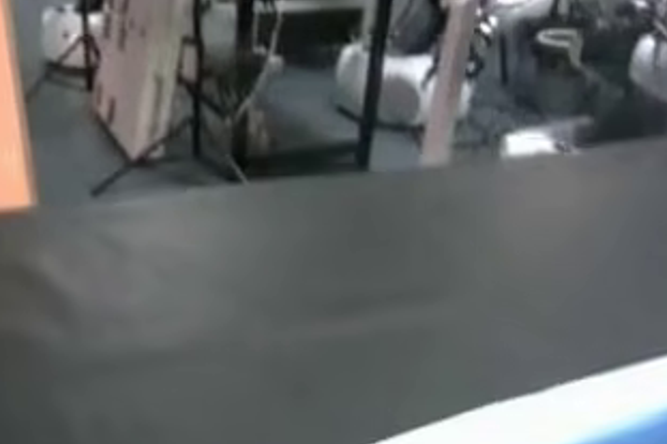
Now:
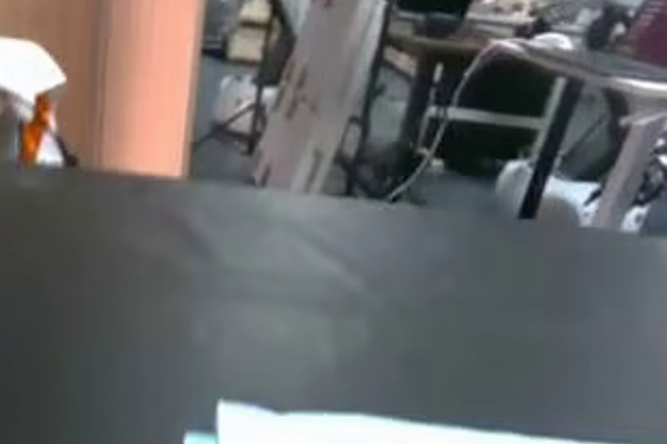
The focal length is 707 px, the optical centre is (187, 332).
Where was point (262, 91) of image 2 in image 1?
[88, 19]
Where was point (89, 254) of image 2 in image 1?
out of view
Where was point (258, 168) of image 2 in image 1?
[101, 103]
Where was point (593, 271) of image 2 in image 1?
[451, 221]
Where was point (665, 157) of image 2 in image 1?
[485, 25]
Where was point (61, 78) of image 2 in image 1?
out of view
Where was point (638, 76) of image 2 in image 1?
out of view
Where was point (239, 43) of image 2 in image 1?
out of view
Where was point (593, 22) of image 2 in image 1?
out of view
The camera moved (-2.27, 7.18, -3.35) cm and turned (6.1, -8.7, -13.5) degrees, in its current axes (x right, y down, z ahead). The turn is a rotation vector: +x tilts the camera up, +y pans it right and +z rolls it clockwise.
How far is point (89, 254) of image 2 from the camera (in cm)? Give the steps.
In image 1: out of view, so can't triangulate
Depth ≈ 44.0 cm
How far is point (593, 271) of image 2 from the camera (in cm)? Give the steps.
In image 1: (451, 221)
Lens distortion: small
Corrected for the turn = (451, 221) rotated by (-6.1, 8.7, 13.5) degrees = (590, 373)
Disparity in y = 373 − 271 = 102 px
Pixels from centre = 373 − 332 = 41 px
Depth = (focal length × move down − pixels from centre × move ahead) / disparity = (707 × 7.18 − 41 × (-3.35)) / 102 = (5076.26 − (-137.35)) / 102 = 5213.61 / 102 = 51.1 cm
